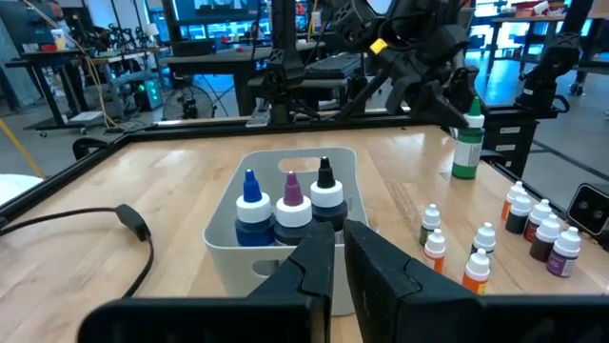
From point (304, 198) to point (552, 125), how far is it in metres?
3.748

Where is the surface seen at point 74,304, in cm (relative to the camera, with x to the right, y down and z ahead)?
(-22.2, 12.4, 29.1)

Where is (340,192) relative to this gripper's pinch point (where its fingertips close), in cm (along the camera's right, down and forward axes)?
(1.8, -0.3, 15.6)

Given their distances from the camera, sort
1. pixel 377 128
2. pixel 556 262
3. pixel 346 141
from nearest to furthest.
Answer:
pixel 556 262, pixel 346 141, pixel 377 128

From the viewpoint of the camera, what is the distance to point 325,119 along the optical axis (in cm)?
73.4

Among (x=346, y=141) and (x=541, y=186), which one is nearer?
(x=346, y=141)

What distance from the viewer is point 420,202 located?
42.1cm

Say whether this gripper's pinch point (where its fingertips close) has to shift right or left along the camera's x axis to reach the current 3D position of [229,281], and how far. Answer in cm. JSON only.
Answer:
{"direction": "left", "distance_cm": 7.2}

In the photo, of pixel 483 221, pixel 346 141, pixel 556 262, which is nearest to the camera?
pixel 556 262

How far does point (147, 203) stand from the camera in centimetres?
45.8

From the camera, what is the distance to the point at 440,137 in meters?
0.644

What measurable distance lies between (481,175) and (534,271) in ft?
0.687

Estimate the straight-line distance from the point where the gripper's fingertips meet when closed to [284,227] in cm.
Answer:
14.1

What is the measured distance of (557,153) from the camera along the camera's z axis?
243.2 cm

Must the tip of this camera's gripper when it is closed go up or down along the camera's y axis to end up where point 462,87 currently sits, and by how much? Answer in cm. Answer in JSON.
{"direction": "up", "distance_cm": 15.0}

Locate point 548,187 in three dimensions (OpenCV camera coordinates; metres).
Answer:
(1.600, 0.084, 2.020)

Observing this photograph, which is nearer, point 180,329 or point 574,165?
point 180,329

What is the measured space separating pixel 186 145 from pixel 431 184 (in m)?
0.514

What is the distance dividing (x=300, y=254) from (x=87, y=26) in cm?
471.5

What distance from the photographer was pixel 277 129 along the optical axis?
72.4cm

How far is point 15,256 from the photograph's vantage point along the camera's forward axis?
1.177 ft

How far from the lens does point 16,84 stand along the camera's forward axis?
383.3cm

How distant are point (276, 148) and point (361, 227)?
1.814 feet

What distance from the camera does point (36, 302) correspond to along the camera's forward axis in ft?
0.971

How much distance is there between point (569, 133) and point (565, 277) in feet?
11.117

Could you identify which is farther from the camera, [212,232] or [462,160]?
[462,160]

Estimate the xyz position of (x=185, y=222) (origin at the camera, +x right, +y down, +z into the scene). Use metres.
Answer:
(-0.162, 0.064, 0.408)
